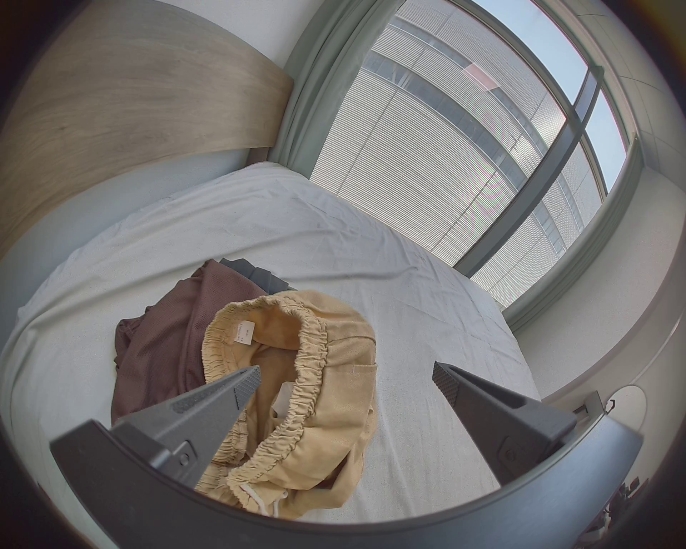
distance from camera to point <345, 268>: 535mm.
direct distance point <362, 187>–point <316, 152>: 354mm.
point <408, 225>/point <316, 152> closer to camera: Point <316, 152>.
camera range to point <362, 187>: 1091mm.
